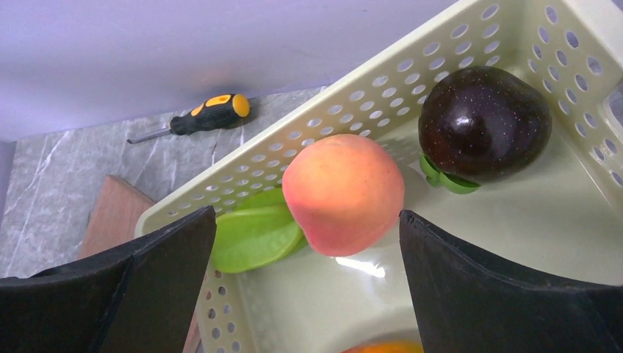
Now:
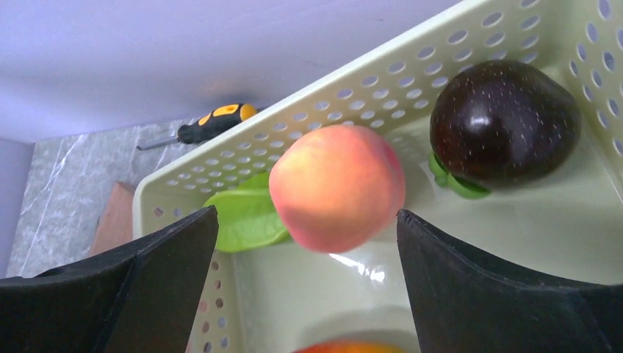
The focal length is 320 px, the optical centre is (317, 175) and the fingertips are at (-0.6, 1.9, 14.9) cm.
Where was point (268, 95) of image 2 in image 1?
[259, 86]
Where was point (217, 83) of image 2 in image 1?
[209, 74]
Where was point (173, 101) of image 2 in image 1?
[165, 95]
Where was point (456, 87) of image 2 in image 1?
[441, 94]
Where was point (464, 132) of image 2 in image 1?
[452, 134]
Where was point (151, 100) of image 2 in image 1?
[143, 93]
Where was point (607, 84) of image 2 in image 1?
[563, 77]
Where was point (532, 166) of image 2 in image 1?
[515, 159]
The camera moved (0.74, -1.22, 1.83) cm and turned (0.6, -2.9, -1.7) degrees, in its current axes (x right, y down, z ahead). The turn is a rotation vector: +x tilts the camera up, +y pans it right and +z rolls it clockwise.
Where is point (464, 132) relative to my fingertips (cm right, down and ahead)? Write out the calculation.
Match in image 1: (452, 134)
Lens distortion: small
Corrected for the turn = (452, 134) rotated by (-0.6, 2.9, 1.7) degrees = (472, 141)
Disparity in y = 141 - 132 = 9 px, too small to triangulate
Depth by eye ~ 14.5 cm
Right of the camera = (x - centre x) * depth / focal length = (464 - 317) * 14.5 / 320 = 6.7 cm
Down from the camera = (y - centre y) * depth / focal length = (132 - 175) * 14.5 / 320 = -1.9 cm
Offset = (right, down, depth) - fingertips = (6.7, -1.9, 14.5) - (-0.6, 1.9, 14.9) = (7.3, -3.8, -0.4) cm
Between the fingers? no
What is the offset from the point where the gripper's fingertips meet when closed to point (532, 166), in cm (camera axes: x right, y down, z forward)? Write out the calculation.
Match in image 1: (515, 159)
Lens distortion: small
Corrected for the turn = (515, 159) rotated by (-0.6, 2.9, 1.7) degrees = (538, 168)
Disparity in x = 538 - 532 = 6 px, too small to triangulate
Depth by eye ~ 13.9 cm
Right of the camera ~ 9.5 cm
Down from the camera ~ -0.4 cm
Offset = (right, down, depth) - fingertips = (9.5, -0.4, 13.9) - (-0.6, 1.9, 14.9) = (10.1, -2.3, -1.0) cm
Between the fingers? no
